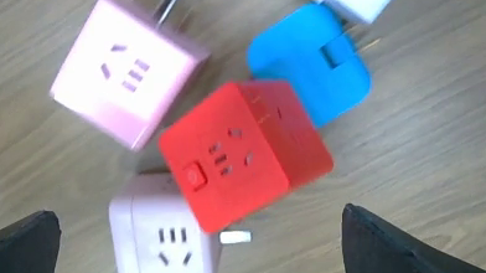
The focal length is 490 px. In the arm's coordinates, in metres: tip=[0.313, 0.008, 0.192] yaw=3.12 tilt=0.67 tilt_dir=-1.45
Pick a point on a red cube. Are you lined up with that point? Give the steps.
Red cube: at (247, 147)
Where the gripper would land if lowered straight down: (225, 156)
Error right in the image ≈ 0.011 m
Error up in the image ≈ 0.006 m
Image right, in the arm's axes = (cos(yaw), sin(yaw)) = (cos(3.12), sin(3.12)) = (-1.000, 0.022)
Image up, in the arm's axes = (-sin(yaw), cos(yaw)) = (-0.022, -1.000)
Move = error right * image right + error up * image up = 0.011 * (-1.000, 0.022) + 0.006 * (-0.022, -1.000) = (-0.011, -0.006) m
New position = tip + move = (0.313, 0.008) + (-0.011, -0.006) = (0.302, 0.002) m
Length of the move = sqrt((-0.011)^2 + (-0.006)^2) = 0.013 m
Lined up (within 0.02 m)? 0.013 < 0.02, so yes
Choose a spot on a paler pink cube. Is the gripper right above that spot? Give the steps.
Paler pink cube: at (129, 65)
Where the gripper would land if lowered straight down: (225, 156)
Error right in the image ≈ -0.050 m
Error up in the image ≈ 0.044 m
Image right, in the arm's axes = (cos(yaw), sin(yaw)) = (cos(3.12), sin(3.12)) = (-1.000, 0.022)
Image up, in the arm's axes = (-sin(yaw), cos(yaw)) = (-0.022, -1.000)
Move = error right * image right + error up * image up = -0.050 * (-1.000, 0.022) + 0.044 * (-0.022, -1.000) = (0.049, -0.045) m
New position = tip + move = (0.313, 0.008) + (0.049, -0.045) = (0.362, -0.037) m
Length of the move = sqrt(0.049^2 + (-0.045)^2) = 0.067 m
Lined up (within 0.02 m)? 0.067 >= 0.02, so no
